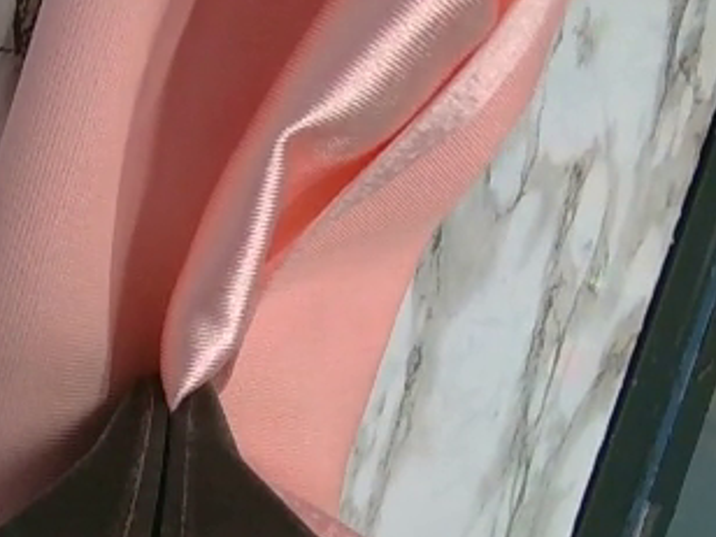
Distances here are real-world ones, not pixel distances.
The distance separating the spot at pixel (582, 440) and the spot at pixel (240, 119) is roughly 0.254 m.
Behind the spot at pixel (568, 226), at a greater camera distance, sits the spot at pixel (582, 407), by 0.051 m.
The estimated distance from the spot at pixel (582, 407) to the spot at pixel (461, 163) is 0.213 m.
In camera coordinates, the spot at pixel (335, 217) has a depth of 0.146 m.
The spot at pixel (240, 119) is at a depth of 0.138 m.
